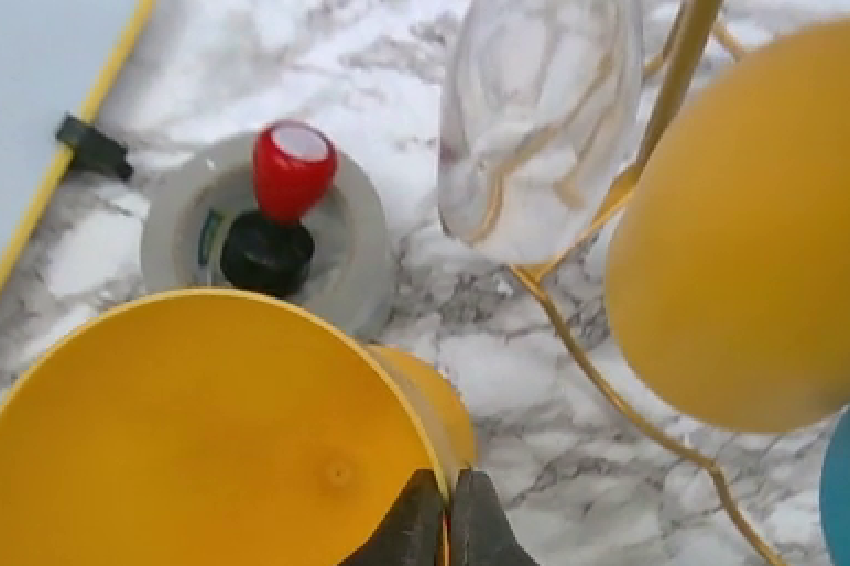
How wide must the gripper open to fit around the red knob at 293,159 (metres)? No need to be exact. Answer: around 0.03 metres
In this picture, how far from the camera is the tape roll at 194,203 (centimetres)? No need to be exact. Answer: around 39 centimetres
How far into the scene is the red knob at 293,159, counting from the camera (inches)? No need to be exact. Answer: around 14 inches
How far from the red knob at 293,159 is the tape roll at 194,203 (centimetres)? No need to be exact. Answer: around 6 centimetres
